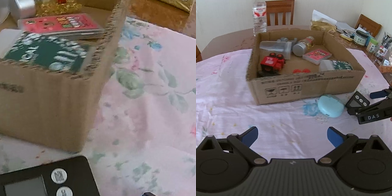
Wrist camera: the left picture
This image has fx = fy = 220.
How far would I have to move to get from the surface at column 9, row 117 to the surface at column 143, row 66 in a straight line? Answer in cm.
16.1 centimetres.

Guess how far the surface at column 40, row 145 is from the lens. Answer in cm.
16.2 centimetres.

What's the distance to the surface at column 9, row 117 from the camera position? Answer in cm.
13.9 centimetres.

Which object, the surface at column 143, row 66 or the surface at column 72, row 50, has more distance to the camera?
The surface at column 143, row 66.

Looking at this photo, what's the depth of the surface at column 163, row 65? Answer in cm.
25.5 centimetres.

